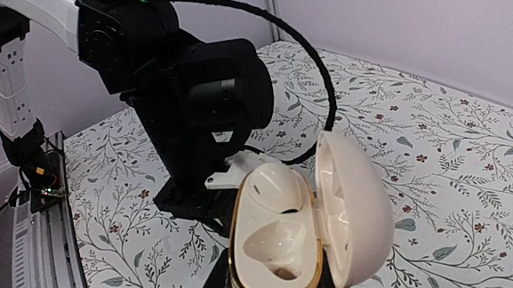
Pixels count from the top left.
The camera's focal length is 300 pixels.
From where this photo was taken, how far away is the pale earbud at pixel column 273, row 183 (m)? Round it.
Its depth is about 0.08 metres.
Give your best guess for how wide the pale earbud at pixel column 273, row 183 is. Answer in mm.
About 17 millimetres, judging by the image.
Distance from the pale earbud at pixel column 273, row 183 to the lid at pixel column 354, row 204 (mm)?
Roughly 26 millimetres in a straight line.
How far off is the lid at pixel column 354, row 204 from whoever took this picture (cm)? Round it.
Around 6 centimetres.
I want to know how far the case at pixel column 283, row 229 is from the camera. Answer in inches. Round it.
Depth: 3 inches.
